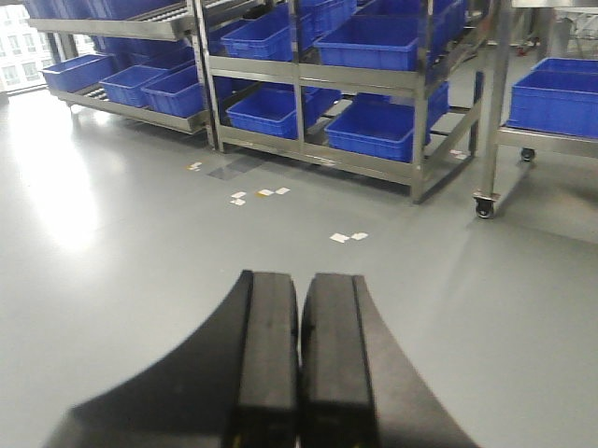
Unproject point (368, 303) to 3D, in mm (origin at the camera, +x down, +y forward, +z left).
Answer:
(23, 106, -18)

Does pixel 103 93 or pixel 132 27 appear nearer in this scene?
pixel 132 27

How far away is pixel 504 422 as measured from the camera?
1058mm

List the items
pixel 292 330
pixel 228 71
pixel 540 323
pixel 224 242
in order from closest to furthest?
pixel 292 330 < pixel 540 323 < pixel 224 242 < pixel 228 71

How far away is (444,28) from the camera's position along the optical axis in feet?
6.513

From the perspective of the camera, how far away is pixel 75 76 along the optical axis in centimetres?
339.8

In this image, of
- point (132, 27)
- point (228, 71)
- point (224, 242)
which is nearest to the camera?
point (224, 242)

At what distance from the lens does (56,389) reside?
1.241 meters

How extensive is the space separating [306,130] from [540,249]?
1.160 meters

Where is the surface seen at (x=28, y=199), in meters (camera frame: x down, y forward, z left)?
(-0.020, 2.332, 1.308)

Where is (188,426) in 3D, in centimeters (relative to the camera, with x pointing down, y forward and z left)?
(3.1, 6.4, 1.4)

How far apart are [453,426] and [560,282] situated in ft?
5.394

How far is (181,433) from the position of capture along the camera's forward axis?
63 mm

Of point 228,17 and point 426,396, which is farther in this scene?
point 228,17

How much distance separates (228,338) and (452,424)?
0.042 metres

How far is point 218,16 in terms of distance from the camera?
8.588 feet

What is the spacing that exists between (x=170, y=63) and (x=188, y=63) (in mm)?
218

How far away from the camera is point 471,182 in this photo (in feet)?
7.094

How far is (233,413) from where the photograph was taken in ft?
0.229

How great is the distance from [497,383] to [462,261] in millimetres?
526

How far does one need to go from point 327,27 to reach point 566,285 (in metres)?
1.771

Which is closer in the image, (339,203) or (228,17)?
(339,203)

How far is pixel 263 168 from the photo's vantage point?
2.486 m
